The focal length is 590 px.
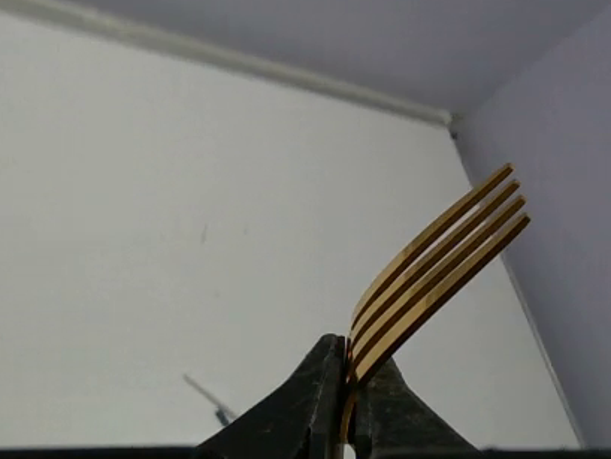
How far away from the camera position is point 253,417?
0.091 meters

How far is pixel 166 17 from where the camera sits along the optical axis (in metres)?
0.597

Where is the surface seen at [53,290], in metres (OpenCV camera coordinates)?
(-0.164, 0.041, 0.401)

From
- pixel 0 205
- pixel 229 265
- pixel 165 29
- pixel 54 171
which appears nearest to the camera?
pixel 0 205

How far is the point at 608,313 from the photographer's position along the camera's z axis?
0.715m

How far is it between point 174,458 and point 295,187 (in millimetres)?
563

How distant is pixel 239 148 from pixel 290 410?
0.500 m

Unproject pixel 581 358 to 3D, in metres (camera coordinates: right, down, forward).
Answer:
(0.373, 0.172, 0.740)

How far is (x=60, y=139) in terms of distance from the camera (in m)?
0.466

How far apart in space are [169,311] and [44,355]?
0.302 feet

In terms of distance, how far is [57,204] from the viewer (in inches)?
17.19

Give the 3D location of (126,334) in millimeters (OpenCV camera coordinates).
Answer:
(-123, 73, 415)

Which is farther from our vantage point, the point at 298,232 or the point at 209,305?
the point at 298,232

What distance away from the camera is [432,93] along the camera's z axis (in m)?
0.834

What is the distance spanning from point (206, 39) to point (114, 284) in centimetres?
31.4

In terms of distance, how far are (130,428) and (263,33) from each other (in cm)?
43.4

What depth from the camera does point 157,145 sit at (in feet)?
1.704

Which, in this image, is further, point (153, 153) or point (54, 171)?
point (153, 153)

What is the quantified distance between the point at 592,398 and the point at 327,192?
17.94 inches

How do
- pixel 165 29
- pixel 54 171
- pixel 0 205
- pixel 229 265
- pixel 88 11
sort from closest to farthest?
pixel 0 205 → pixel 54 171 → pixel 229 265 → pixel 88 11 → pixel 165 29

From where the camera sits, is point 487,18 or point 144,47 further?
point 487,18

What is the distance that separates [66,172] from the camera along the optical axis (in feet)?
1.492

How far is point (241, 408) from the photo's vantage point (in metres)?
0.436
